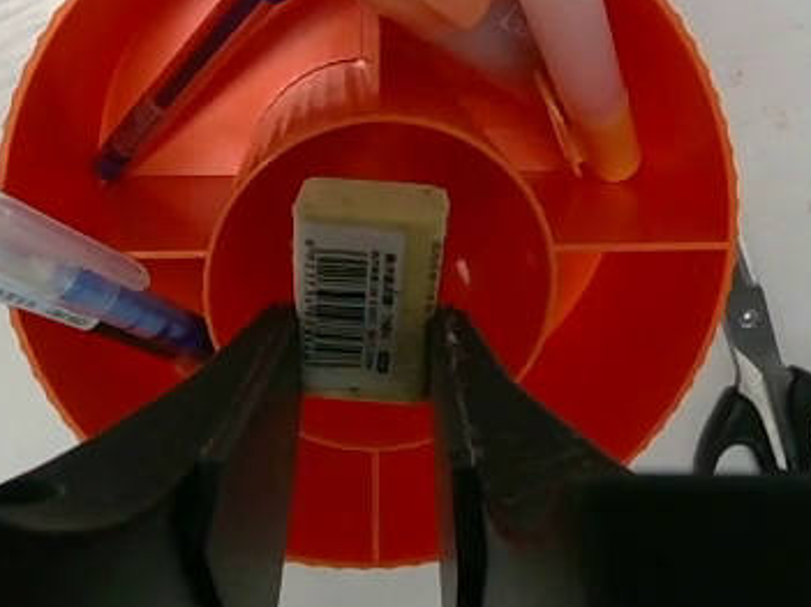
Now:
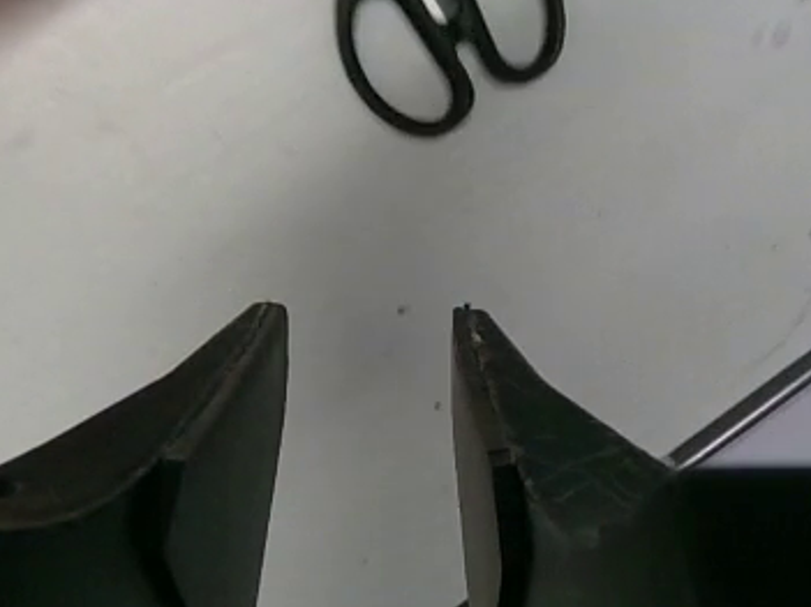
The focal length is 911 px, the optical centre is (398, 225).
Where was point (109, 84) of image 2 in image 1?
hidden
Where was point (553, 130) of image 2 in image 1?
out of view
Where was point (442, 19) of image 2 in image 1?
[783, 465]
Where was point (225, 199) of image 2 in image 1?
hidden
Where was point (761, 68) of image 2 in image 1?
out of view
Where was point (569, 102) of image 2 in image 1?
out of view
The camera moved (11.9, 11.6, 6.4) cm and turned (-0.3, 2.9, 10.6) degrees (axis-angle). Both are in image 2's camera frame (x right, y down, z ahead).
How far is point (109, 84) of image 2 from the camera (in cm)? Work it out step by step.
In image 1: hidden, so can't triangulate
Depth ≈ 24.9 cm
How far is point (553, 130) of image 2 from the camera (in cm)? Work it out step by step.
In image 1: out of view, so can't triangulate
Depth ≈ 27.4 cm
